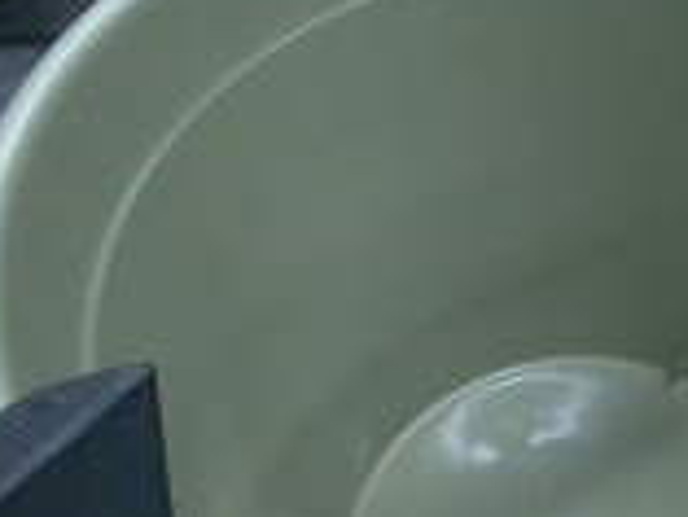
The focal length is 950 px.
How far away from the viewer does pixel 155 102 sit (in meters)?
0.22

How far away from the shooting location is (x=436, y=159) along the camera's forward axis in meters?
0.24

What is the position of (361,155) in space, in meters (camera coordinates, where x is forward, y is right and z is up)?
(0.240, 0.005, 0.025)

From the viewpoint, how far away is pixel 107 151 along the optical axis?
0.692ft

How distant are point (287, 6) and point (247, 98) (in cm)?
2.3

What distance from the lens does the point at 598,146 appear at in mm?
240

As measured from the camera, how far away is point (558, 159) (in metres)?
0.24

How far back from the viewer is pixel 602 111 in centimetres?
23.7

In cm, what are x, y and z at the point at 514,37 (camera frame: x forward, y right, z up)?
(23.6, 4.3, 5.5)

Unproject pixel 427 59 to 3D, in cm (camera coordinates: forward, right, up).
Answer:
(23.8, 2.1, 4.9)

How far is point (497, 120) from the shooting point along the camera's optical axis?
242 millimetres

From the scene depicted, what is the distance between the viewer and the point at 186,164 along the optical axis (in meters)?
0.22

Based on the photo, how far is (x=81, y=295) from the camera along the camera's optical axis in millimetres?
201
